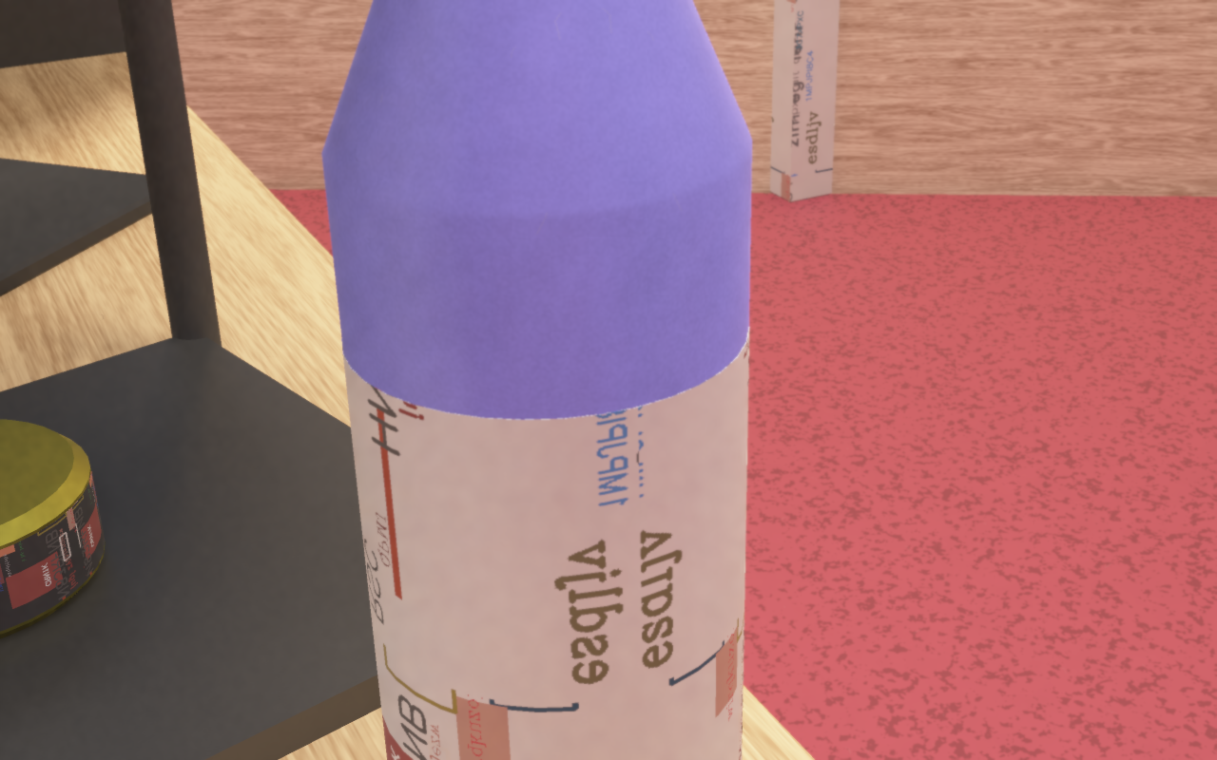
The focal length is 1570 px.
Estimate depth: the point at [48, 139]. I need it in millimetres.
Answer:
919 mm
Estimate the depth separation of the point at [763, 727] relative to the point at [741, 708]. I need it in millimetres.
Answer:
97 mm
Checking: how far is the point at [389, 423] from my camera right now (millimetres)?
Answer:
272 mm
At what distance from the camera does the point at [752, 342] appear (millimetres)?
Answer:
2229 mm
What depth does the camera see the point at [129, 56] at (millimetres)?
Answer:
582 mm
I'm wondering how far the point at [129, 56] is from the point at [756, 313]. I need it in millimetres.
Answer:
1782 mm
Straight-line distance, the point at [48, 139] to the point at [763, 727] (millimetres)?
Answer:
663 mm
